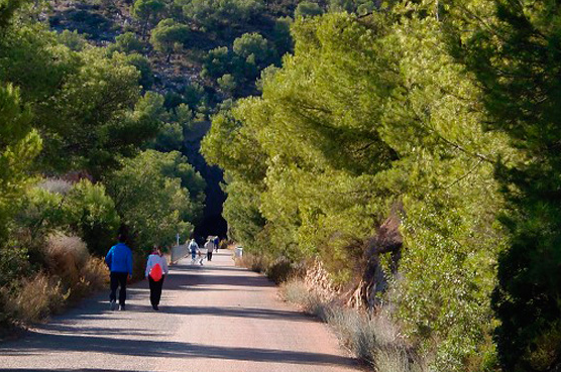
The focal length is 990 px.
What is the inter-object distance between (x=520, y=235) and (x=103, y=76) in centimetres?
2865

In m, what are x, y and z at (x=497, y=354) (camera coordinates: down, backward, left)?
(2.18, -12.97, -2.82)

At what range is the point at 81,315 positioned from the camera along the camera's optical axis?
24730mm

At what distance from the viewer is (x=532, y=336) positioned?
12.8 m

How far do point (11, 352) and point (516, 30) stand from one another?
10.4 m

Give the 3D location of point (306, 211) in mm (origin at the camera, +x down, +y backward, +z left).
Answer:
(652, -25720, -663)

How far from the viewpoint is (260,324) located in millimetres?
24038

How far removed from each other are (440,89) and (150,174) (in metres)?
41.6

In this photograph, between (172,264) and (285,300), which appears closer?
(285,300)

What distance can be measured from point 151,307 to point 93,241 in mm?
12265

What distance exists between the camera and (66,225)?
3392cm

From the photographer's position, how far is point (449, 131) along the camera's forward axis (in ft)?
39.9

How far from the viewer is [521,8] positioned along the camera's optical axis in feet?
33.2

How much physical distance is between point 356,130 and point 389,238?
337 cm

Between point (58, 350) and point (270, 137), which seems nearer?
point (58, 350)

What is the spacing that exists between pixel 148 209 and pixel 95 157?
1399 cm

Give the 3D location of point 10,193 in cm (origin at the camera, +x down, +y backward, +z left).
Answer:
(11, -1580, 432)

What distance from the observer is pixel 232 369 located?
15.1m

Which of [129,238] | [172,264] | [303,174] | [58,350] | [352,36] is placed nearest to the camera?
[58,350]

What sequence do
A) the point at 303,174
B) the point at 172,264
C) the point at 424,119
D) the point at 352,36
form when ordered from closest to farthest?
1. the point at 424,119
2. the point at 352,36
3. the point at 303,174
4. the point at 172,264

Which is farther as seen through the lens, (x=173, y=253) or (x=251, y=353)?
(x=173, y=253)

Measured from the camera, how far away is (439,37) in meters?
11.1

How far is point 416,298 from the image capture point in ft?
51.4
